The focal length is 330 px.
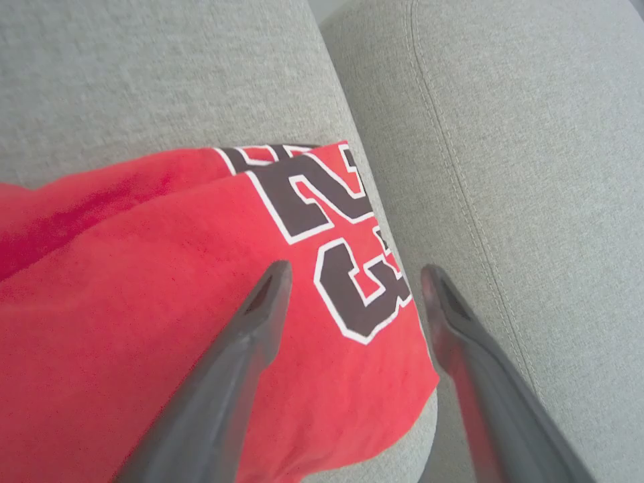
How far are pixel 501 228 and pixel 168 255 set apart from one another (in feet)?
0.807

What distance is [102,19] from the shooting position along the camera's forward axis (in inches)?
4.92

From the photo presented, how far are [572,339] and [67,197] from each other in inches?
14.00

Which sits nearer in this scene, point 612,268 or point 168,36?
point 168,36

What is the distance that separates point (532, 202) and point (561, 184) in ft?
0.122

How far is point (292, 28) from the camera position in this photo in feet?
0.598

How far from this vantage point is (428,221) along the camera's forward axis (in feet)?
0.885

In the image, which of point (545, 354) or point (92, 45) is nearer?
point (92, 45)

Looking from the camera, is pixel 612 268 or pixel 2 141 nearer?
pixel 2 141

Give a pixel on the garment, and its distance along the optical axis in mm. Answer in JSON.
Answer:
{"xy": [114, 282], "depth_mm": 116}

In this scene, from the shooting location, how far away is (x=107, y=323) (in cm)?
11.3

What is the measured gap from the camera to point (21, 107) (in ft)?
0.351

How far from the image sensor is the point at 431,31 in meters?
0.251

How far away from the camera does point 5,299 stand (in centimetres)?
10.3

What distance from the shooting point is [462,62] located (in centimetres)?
25.5

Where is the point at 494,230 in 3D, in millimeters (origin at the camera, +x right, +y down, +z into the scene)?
(141, -9, 262)

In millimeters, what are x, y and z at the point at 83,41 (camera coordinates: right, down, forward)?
(-86, -72, 121)

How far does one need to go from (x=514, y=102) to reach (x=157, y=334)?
11.93 inches
